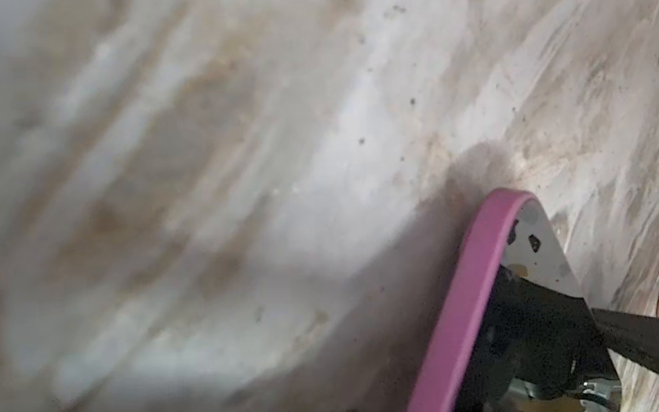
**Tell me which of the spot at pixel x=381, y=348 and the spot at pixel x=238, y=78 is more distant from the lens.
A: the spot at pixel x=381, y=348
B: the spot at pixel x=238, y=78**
A

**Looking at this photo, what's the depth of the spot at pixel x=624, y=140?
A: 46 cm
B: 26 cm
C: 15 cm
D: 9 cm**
C

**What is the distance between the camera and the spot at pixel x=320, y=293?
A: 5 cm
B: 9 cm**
B

